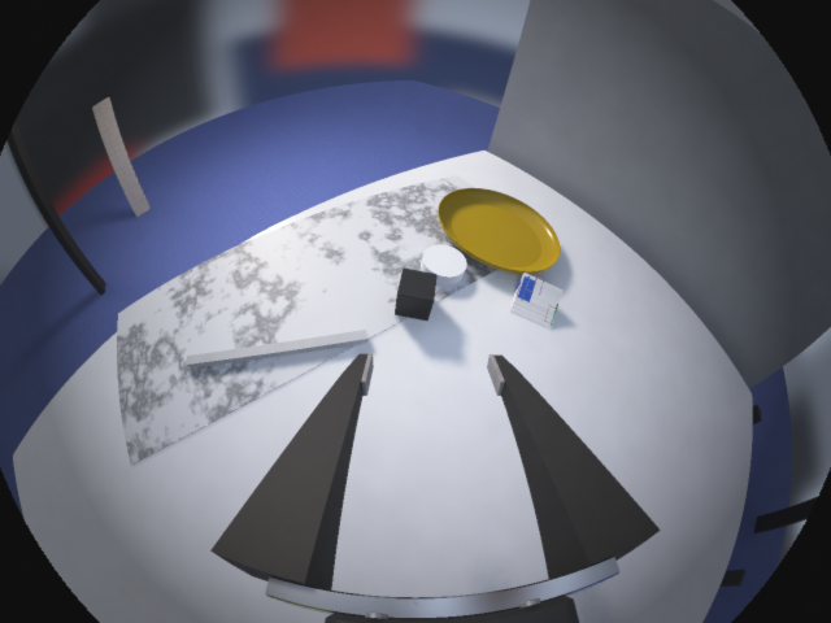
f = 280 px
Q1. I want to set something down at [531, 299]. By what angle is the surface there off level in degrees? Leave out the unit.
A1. 31

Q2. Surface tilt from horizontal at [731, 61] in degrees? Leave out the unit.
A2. 90

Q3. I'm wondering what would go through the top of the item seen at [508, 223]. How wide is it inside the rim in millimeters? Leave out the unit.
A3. 188

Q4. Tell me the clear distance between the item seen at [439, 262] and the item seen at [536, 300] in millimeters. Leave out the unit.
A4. 67

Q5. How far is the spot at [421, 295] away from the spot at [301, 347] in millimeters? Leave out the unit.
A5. 122

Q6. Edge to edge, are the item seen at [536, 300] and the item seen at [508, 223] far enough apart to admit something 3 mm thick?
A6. Yes.

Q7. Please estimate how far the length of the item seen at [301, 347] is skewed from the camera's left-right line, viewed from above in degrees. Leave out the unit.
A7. 15

